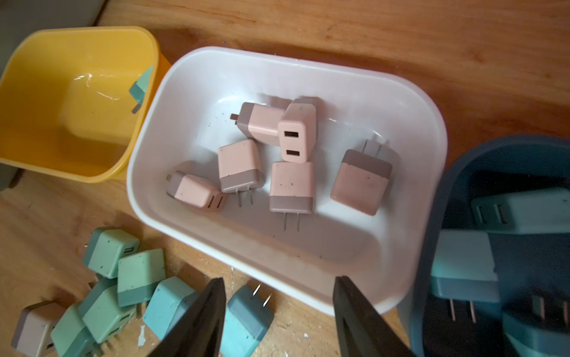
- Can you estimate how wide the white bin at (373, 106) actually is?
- approximately 0.160 meters
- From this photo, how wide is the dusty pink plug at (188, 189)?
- approximately 0.026 meters
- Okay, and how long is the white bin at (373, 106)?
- approximately 0.243 meters
